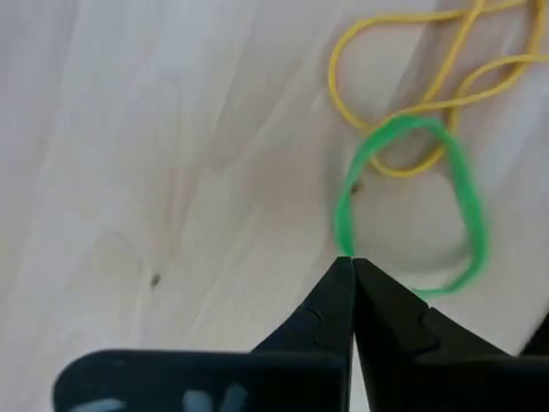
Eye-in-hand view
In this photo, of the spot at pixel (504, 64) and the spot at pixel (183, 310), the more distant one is the spot at pixel (183, 310).
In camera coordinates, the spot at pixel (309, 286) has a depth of 13.2 centimeters.
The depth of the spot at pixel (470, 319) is 13.6 centimeters.
